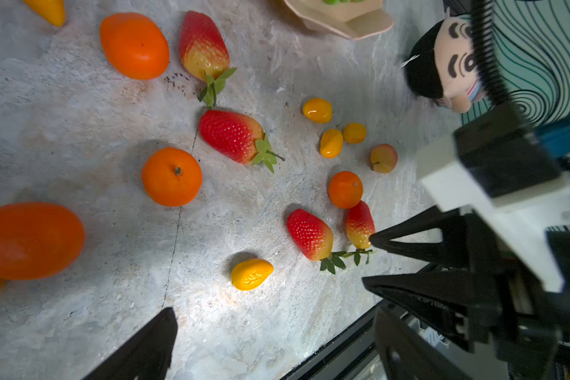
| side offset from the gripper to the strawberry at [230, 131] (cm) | 3.8 to the left |
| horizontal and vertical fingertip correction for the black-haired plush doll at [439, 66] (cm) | 26.0 to the right / 10.5 up |
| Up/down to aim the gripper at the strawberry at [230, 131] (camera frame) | up |
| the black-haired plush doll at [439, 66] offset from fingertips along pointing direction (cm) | 32.4 |
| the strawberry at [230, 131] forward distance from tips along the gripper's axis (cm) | 12.0 |
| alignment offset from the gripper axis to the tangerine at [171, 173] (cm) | 7.4 to the left / 3.2 up |
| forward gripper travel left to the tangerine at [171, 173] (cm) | 8.0 |
